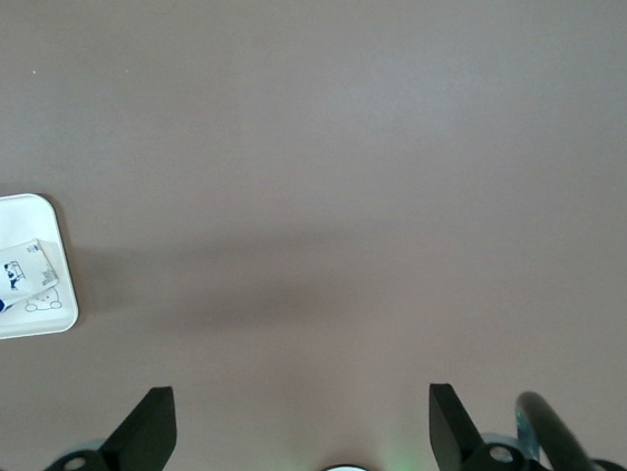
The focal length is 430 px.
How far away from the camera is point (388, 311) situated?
663mm

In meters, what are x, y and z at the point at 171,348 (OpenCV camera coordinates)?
(-0.227, 0.181, 0.699)

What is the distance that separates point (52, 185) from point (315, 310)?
1.438ft

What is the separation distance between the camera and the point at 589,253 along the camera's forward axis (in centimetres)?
62.5

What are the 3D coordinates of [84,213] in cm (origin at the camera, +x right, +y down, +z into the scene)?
(-34.7, -3.3, 66.5)

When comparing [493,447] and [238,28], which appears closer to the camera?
[493,447]

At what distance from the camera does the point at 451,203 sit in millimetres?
625

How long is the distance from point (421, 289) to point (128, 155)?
47.9 centimetres

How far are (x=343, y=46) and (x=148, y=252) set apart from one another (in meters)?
0.418

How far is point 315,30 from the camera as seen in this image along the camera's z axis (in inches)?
23.34

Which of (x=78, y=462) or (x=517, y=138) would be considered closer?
(x=78, y=462)

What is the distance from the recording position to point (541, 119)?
1.948ft

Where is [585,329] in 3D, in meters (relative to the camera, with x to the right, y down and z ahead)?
(0.421, 0.146, 0.647)

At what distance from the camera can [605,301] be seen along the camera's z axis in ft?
2.090

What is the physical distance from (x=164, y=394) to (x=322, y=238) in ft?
1.655

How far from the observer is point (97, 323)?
69.9cm

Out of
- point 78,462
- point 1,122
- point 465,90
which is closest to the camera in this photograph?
point 78,462

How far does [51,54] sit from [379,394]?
2.314 feet

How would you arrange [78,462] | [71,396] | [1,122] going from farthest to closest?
[71,396], [1,122], [78,462]

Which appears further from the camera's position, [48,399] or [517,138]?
[48,399]

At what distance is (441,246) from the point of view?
0.638m

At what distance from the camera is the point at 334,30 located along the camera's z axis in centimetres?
59.1

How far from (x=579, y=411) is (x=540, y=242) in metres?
0.291
